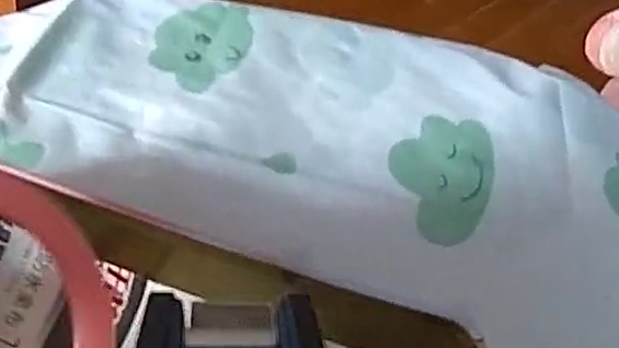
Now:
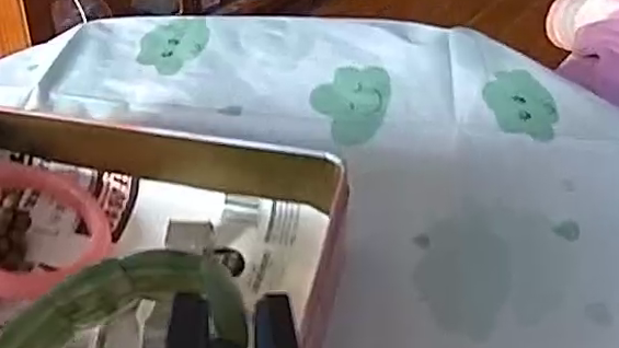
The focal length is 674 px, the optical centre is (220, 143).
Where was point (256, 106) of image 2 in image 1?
[316, 162]
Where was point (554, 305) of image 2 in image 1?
out of view
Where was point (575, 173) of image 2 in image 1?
out of view
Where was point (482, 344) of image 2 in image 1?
out of view
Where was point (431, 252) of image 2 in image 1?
out of view
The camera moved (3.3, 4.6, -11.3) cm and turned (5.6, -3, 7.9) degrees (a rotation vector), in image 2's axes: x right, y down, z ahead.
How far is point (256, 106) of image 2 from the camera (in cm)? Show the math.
In image 1: (316, 162)
Lens distortion: small
Corrected for the turn = (316, 162) rotated by (-5.6, 3, -7.9) degrees = (359, 212)
Shift in y = 212 - 106 = 106 px
Pixels from centre = 212 - 143 = 69 px
Depth = (focal length × move down - pixels from centre × move ahead) / shift = (674 × 4.6 - 69 × (-11.3)) / 106 = (3100.4 - (-779.7)) / 106 = 3880.1 / 106 = 36.6 cm
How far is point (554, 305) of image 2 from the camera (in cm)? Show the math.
In image 1: out of view, so can't triangulate
Depth ≈ 24.3 cm
